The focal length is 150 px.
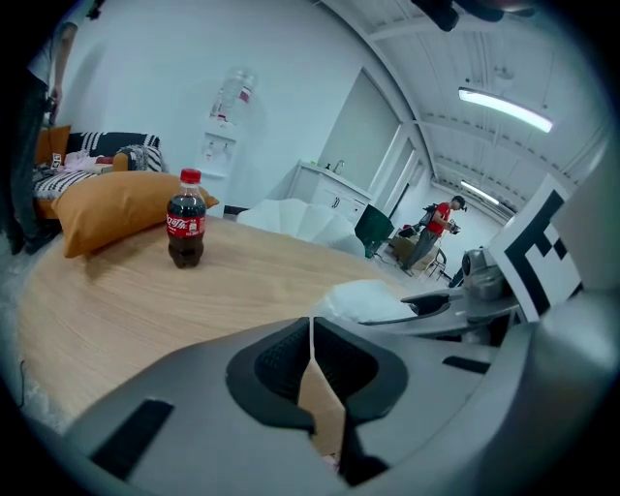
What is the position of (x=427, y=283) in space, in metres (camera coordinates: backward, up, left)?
(-2.281, -0.665, -2.200)

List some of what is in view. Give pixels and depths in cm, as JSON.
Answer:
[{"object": "table", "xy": [223, 289], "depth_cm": 21.2}]

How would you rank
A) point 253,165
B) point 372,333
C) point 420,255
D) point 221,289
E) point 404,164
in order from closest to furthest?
point 372,333, point 221,289, point 253,165, point 420,255, point 404,164

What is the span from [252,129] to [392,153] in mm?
2549

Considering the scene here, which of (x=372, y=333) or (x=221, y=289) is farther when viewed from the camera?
(x=221, y=289)

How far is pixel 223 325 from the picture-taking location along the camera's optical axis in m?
0.164

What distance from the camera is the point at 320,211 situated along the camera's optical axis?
3.887 feet

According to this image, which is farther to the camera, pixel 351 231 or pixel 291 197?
pixel 291 197

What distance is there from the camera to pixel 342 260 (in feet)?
1.634

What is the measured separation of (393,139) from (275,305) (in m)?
3.356

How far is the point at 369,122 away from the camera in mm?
1719

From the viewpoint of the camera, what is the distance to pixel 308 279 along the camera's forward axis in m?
0.329

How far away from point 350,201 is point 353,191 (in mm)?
122

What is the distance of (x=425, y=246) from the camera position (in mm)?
1938

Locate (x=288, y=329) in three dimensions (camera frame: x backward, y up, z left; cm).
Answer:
(-8.2, -5.0, 1.4)

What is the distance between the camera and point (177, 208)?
0.505ft

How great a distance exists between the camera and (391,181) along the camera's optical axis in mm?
2919

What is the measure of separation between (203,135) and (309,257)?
3.712 feet
